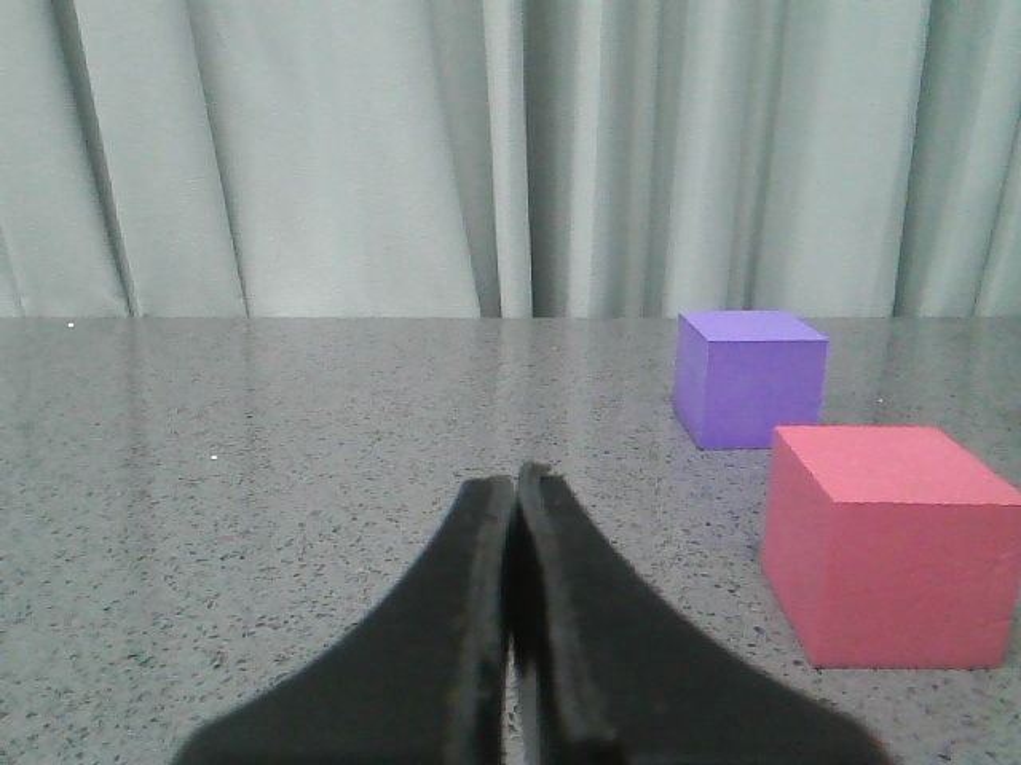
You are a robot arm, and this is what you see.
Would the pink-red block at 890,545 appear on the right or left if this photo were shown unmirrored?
Right.
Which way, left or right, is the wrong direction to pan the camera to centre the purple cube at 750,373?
Left.
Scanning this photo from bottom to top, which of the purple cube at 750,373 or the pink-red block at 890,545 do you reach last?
The purple cube.
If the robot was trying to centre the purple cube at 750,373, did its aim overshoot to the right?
No.
